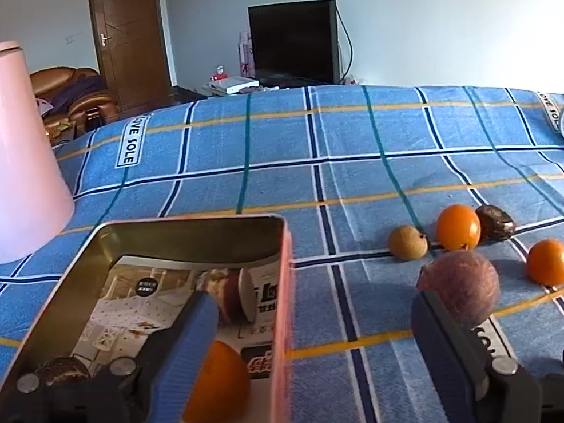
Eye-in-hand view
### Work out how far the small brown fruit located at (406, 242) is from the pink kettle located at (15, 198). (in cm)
36.8

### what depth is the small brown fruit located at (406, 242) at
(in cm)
24.5

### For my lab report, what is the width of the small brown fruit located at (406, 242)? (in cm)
3.0

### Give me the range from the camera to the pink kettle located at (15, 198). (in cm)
25.7

